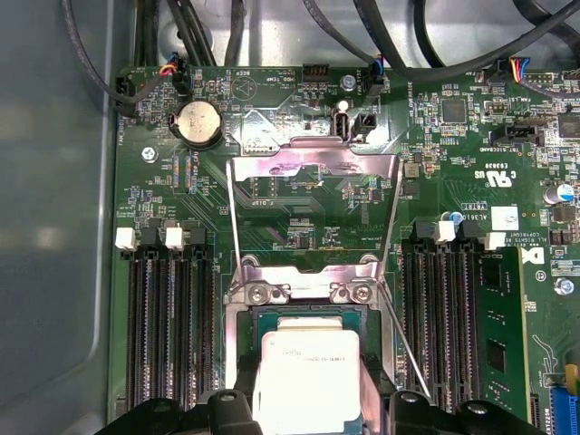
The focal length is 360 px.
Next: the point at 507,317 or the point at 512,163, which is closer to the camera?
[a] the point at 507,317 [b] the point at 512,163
a

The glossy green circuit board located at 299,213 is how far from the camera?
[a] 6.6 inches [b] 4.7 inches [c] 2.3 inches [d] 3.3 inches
a

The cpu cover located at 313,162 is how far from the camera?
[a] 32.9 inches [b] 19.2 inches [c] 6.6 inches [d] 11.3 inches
c

